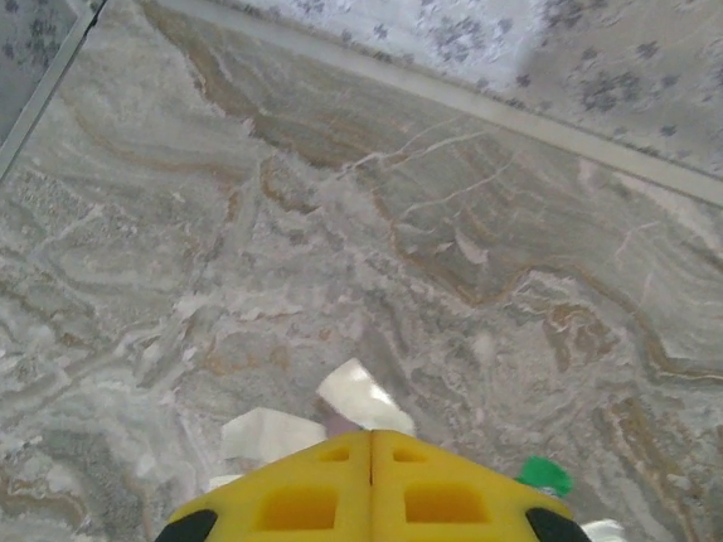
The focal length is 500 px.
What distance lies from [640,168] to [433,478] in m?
0.391

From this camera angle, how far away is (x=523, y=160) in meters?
0.379

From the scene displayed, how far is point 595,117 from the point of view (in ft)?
1.271

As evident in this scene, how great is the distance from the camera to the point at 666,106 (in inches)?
13.81

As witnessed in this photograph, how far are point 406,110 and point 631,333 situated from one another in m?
0.235

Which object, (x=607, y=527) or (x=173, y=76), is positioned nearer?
(x=607, y=527)

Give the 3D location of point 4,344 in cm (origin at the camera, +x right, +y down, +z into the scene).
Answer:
(-24.1, 5.0, 33.0)

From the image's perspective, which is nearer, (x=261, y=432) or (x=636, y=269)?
(x=261, y=432)

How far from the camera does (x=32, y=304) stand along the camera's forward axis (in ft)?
1.104

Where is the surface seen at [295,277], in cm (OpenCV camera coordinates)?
(-4.7, 0.5, 35.0)

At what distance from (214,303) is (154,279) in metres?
0.046

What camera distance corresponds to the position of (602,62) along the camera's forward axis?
335 millimetres

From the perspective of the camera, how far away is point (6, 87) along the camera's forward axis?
39.6 cm

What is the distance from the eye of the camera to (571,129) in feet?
1.279

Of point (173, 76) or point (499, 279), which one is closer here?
point (499, 279)

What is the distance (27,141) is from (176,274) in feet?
0.502

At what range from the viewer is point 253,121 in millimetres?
376

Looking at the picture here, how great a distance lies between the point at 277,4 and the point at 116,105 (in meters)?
0.149

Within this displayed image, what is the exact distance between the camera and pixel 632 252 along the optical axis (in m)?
0.366

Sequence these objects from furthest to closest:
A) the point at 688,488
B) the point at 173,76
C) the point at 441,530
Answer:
the point at 173,76 → the point at 688,488 → the point at 441,530

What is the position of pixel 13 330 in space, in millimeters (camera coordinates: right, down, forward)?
(-237, 41, 332)

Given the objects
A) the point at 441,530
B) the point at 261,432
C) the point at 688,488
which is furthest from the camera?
the point at 688,488

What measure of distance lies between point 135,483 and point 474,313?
0.252m
